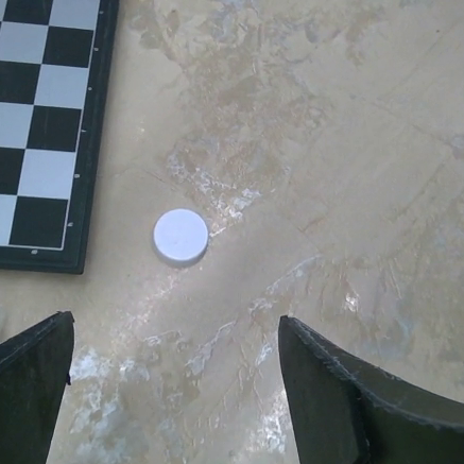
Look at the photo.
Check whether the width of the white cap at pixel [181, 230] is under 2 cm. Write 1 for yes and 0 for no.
0
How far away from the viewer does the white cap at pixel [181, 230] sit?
29.1 cm.
